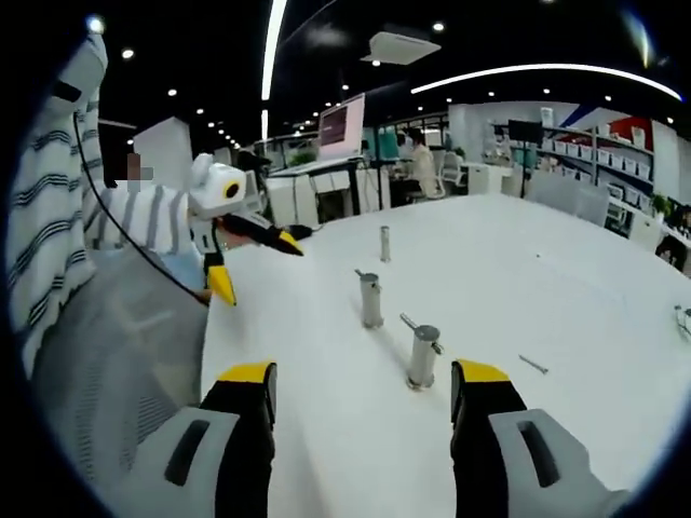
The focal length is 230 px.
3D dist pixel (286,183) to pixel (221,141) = 405.5 cm.
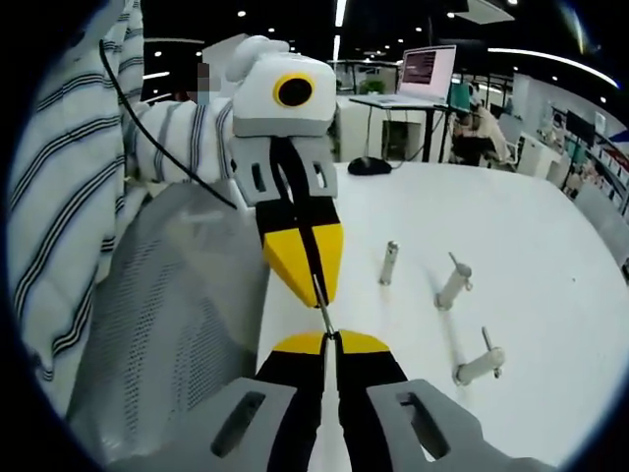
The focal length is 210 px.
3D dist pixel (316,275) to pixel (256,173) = 8.1 cm.
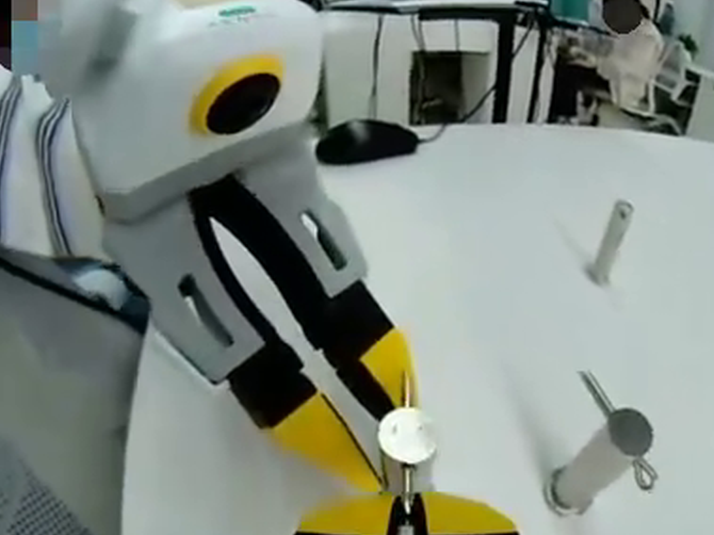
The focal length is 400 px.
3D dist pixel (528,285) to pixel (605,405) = 14.5 cm.
